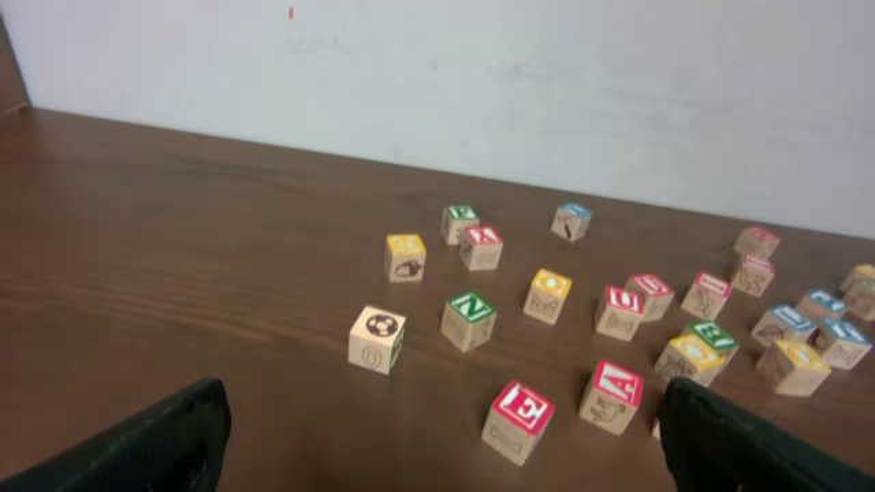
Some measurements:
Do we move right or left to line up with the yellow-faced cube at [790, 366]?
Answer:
The answer is right.
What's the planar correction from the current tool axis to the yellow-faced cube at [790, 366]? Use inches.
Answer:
It's 10.5 inches to the right and 6.2 inches down in the gripper's frame.
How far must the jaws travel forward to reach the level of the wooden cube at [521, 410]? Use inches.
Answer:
4.8 inches from the fingertips.
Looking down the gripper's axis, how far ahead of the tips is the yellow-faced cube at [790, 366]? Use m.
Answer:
I'd say 0.190 meters.
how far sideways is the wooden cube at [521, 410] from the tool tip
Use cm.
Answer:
Maybe 4.8 centimeters to the right.
